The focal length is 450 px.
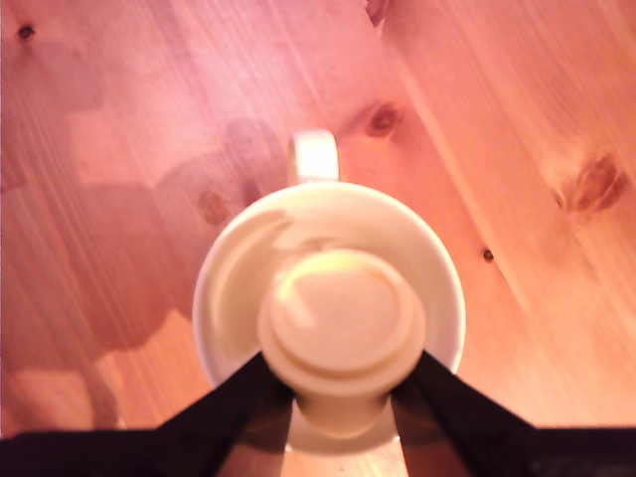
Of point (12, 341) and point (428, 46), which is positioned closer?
point (12, 341)

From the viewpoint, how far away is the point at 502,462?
0.057 m

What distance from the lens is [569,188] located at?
9.45 inches

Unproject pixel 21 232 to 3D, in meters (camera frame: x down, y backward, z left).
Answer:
(-0.005, -0.201, 0.133)

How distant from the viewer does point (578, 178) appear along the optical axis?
242mm

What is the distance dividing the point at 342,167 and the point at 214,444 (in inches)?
6.87

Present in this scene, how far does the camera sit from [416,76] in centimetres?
23.9

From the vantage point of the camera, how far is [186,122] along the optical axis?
0.716ft

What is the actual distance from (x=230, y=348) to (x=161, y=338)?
7.6 centimetres

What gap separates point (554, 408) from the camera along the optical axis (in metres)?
0.219

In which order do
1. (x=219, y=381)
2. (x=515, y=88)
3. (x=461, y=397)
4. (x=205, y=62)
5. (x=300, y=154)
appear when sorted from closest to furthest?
1. (x=461, y=397)
2. (x=219, y=381)
3. (x=300, y=154)
4. (x=205, y=62)
5. (x=515, y=88)

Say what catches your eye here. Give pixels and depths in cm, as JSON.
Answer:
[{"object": "wooden table", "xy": [517, 129], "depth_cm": 24.1}, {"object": "pale cream coffee capsule", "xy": [341, 320], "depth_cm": 9.2}]

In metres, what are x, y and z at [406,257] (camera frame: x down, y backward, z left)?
(0.005, -0.154, -0.030)

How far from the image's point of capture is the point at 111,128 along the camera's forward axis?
0.699 feet

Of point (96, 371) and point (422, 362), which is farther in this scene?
point (96, 371)

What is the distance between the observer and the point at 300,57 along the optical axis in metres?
0.232

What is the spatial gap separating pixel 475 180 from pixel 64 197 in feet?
0.655

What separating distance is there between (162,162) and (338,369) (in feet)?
0.530
